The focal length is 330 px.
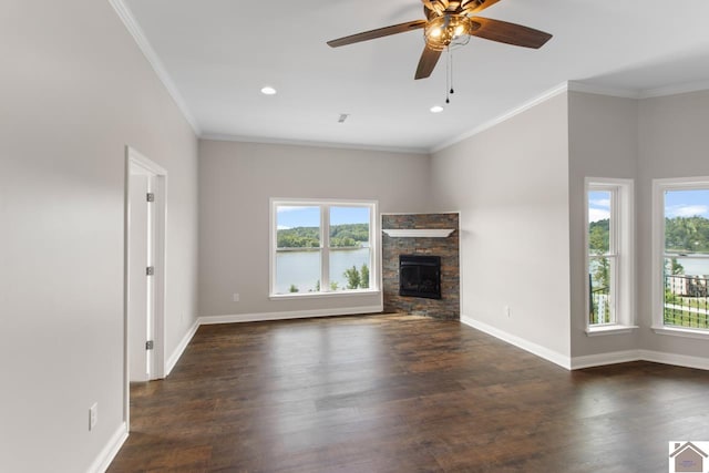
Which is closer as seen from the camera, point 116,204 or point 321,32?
point 116,204

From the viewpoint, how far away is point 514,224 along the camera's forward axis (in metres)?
4.27

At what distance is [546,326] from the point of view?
3783 millimetres

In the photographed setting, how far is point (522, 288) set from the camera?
4.14 metres

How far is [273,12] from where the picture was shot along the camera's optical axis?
7.64ft

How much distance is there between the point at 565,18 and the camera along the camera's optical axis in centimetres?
241

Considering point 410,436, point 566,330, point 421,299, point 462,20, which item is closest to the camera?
point 462,20

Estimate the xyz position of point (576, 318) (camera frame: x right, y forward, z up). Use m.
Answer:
(2.37, 3.52, -0.88)

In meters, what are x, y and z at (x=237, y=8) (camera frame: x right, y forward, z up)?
(-0.81, 2.28, 1.58)

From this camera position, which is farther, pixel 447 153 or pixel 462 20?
pixel 447 153

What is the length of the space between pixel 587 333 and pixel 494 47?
306 cm

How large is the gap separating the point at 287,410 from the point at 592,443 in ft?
7.23

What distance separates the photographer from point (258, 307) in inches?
215

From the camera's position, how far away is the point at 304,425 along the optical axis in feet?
8.09

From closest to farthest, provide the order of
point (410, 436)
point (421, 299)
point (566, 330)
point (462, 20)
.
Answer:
point (462, 20) < point (410, 436) < point (566, 330) < point (421, 299)

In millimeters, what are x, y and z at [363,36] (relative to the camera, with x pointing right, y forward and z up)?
(57, 2008, 1222)

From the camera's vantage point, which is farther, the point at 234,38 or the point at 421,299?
the point at 421,299

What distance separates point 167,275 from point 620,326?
5037mm

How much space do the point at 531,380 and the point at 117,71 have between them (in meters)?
4.30

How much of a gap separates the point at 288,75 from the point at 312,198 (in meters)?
2.62

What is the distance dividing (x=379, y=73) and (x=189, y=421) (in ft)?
11.3

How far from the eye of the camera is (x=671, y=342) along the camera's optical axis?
361cm

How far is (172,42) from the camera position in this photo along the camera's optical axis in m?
2.68
